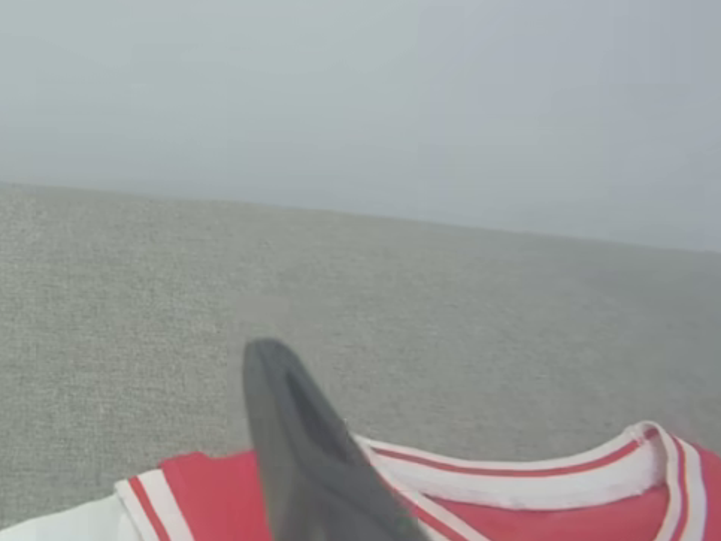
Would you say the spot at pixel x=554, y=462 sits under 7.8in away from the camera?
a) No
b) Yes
a
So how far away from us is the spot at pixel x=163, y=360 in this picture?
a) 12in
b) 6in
a
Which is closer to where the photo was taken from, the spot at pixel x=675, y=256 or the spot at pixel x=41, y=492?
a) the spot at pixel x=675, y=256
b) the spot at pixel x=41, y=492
b
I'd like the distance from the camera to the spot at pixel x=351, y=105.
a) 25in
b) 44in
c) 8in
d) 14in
a
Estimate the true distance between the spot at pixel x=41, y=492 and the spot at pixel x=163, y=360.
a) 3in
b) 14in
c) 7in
a
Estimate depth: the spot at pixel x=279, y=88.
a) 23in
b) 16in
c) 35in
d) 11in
a
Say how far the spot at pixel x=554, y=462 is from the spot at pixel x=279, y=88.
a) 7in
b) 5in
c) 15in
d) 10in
c
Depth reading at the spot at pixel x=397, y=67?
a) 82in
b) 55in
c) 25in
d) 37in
c
